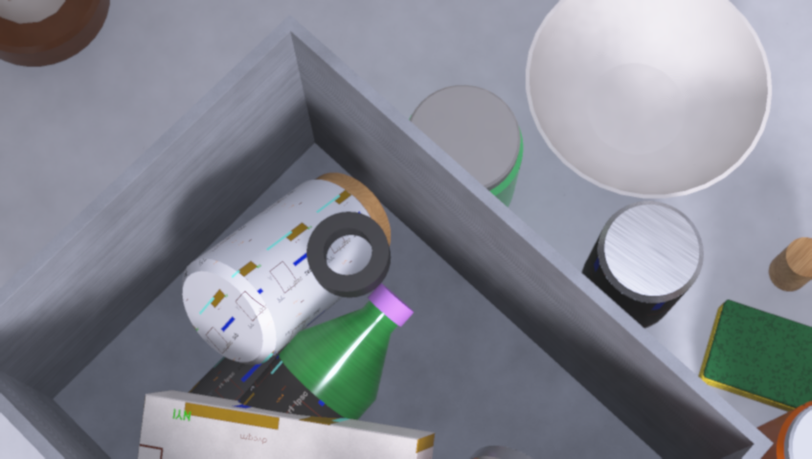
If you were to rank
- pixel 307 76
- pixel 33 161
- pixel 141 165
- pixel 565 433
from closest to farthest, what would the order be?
pixel 141 165, pixel 307 76, pixel 565 433, pixel 33 161

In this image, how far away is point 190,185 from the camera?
0.89 m

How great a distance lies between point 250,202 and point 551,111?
0.25m

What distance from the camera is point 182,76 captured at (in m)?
1.06

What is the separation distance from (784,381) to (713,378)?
0.172ft

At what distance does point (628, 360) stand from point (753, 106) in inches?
11.00

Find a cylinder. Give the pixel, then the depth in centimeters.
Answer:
(793,266), 96.5 centimeters

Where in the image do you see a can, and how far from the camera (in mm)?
(645, 259), 905 mm

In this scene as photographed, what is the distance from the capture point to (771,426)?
0.89 m

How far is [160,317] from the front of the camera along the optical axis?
39.58 inches

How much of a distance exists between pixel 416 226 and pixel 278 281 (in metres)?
0.18

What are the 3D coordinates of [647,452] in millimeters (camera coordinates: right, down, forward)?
(182, 168, 975)

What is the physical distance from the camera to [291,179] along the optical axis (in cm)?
103.5

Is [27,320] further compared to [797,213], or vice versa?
[797,213]

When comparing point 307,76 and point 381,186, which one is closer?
point 307,76

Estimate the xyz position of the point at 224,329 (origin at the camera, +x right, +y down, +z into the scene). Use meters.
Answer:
(-0.122, 0.067, 0.870)

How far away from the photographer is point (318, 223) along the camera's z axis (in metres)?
0.89

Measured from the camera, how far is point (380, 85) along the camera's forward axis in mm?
1060

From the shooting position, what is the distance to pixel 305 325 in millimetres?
884
